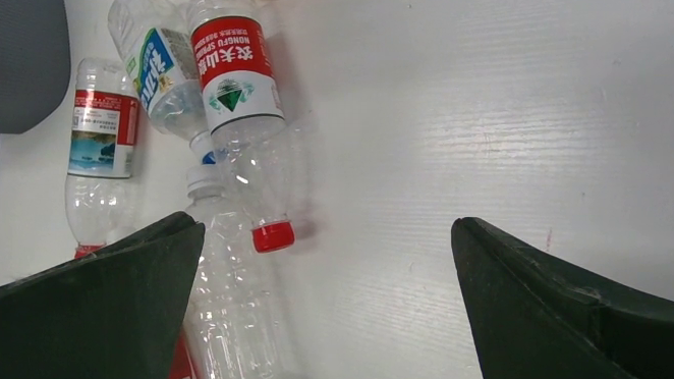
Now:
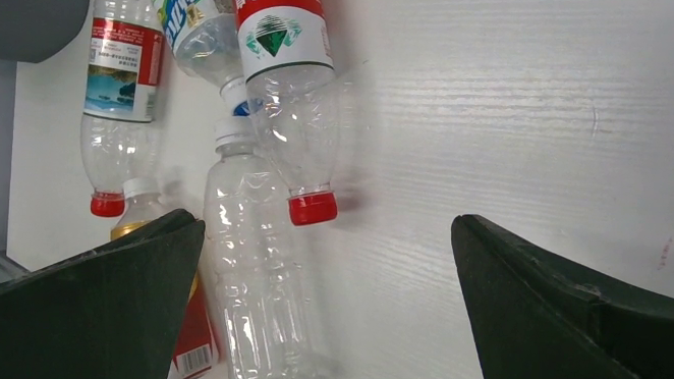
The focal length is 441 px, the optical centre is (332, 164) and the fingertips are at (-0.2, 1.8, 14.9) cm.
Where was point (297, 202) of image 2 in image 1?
[259, 232]
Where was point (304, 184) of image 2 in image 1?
[265, 217]
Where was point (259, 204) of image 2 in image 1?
[228, 240]
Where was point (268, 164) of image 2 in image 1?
[234, 204]
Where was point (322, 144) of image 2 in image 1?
[278, 182]
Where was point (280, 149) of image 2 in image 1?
[243, 189]
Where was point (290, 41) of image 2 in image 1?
[245, 98]
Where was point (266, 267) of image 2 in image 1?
[237, 295]
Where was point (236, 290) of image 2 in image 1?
[210, 315]
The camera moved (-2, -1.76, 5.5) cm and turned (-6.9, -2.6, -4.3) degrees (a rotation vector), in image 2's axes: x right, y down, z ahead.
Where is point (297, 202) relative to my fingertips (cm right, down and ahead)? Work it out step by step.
Same point in image 1: (259, 232)
Lens distortion: small
With the camera's turn undone = (259, 232) rotated by (6.9, 2.6, 4.3) degrees = (277, 173)
Parallax in y = 173 - 202 = -29 px
Pixels from centre = 173 - 164 = 9 px
Depth = (focal length * move down - pixels from centre * move ahead) / parallax = (441 * (-1.76) - 9 * 5.5) / (-29) = (-776.16 - 49.5) / (-29) = -825.66 / (-29) = 28.5 cm
Right of the camera = (x - centre x) * depth / focal length = (297 - 332) * 28.5 / 441 = -2.3 cm
Down from the camera = (y - centre y) * depth / focal length = (202 - 164) * 28.5 / 441 = 2.5 cm
From the fingertips = (right, down, depth) - fingertips = (-2.3, 2.5, 28.5) - (-0.2, 1.8, 14.9) = (-2.1, 0.7, 13.6) cm
Between the fingers? no
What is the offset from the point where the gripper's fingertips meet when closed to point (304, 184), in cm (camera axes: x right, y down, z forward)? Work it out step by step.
Same point in image 1: (265, 217)
Lens distortion: small
With the camera's turn undone = (265, 217) rotated by (6.9, 2.6, 4.3) degrees = (284, 159)
Parallax in y = 159 - 184 = -25 px
Pixels from centre = 159 - 164 = -5 px
Depth = (focal length * move down - pixels from centre * move ahead) / parallax = (441 * (-1.76) - (-5) * 5.5) / (-25) = (-776.16 - (-27.5)) / (-25) = -748.66 / (-25) = 29.9 cm
Right of the camera = (x - centre x) * depth / focal length = (304 - 332) * 29.9 / 441 = -1.9 cm
Down from the camera = (y - centre y) * depth / focal length = (184 - 164) * 29.9 / 441 = 1.4 cm
From the fingertips = (right, down, depth) - fingertips = (-1.9, 1.4, 29.9) - (-0.2, 1.8, 14.9) = (-1.7, -0.4, 15.0) cm
Between the fingers? no
